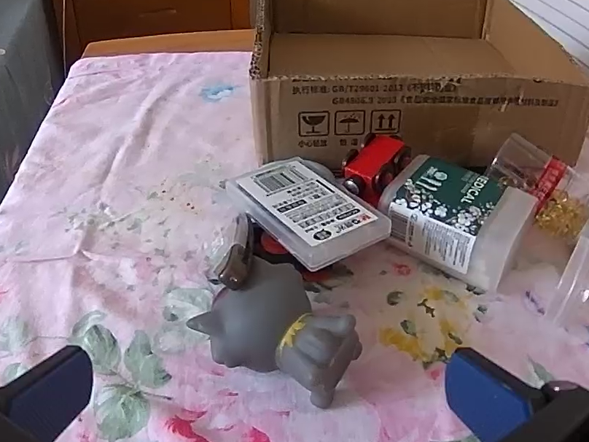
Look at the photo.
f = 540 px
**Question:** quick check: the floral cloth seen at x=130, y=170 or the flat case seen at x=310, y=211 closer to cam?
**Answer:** flat case

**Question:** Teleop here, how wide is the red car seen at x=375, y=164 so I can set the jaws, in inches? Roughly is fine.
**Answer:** 1

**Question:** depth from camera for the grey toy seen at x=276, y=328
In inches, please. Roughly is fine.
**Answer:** 9

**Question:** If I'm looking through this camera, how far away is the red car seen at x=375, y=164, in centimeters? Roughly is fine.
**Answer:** 32

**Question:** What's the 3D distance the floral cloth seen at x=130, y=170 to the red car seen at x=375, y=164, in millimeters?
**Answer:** 185

